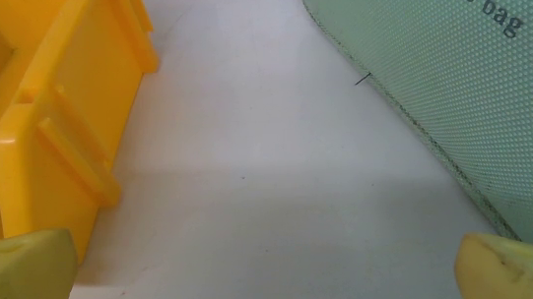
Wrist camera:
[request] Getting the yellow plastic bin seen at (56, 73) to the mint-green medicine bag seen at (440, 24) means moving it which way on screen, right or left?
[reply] right
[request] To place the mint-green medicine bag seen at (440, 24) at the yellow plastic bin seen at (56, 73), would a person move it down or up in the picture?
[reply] down
